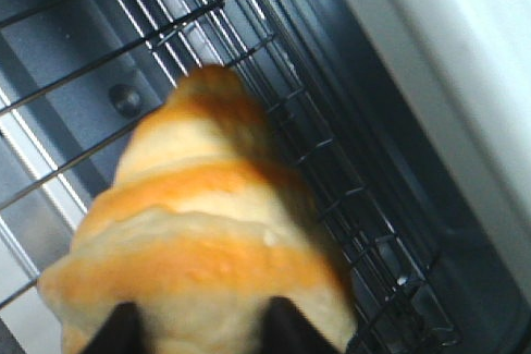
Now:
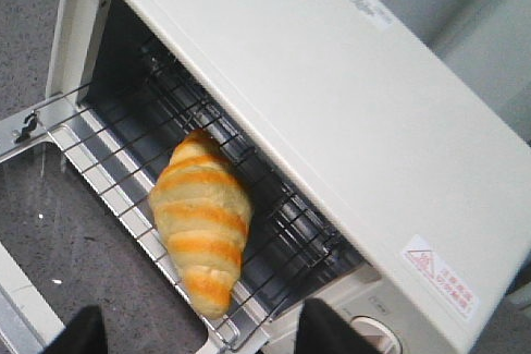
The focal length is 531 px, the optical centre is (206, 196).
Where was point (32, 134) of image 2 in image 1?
out of view
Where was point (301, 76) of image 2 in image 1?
out of view
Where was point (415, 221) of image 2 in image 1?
out of view
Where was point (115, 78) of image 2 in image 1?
out of view
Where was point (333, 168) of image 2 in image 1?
out of view
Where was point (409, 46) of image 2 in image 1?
out of view
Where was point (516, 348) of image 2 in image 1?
out of view
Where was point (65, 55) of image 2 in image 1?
out of view
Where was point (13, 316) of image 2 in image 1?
out of view
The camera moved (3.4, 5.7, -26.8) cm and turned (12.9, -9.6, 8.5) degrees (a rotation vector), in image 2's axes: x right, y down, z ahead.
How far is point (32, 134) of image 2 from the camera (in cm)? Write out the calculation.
Same point in image 1: out of view, so can't triangulate
Depth ≈ 46.2 cm
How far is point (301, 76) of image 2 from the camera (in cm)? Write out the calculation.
Same point in image 1: out of view, so can't triangulate
Depth ≈ 36.5 cm
